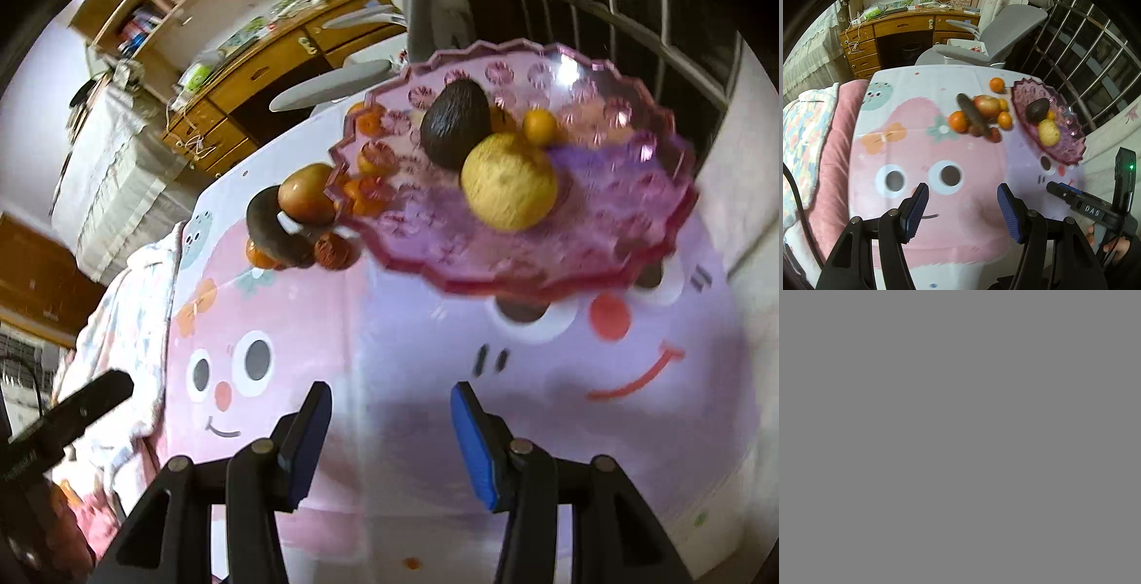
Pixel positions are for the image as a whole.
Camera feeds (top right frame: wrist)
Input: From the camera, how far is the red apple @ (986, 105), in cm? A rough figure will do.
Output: 28 cm
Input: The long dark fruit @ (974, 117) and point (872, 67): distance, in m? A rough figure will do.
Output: 1.31 m
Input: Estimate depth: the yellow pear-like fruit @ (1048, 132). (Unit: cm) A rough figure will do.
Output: 29 cm
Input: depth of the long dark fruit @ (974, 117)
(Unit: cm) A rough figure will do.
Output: 26 cm
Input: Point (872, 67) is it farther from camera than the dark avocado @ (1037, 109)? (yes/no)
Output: Yes
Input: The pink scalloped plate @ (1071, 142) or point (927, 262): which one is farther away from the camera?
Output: The pink scalloped plate @ (1071, 142)
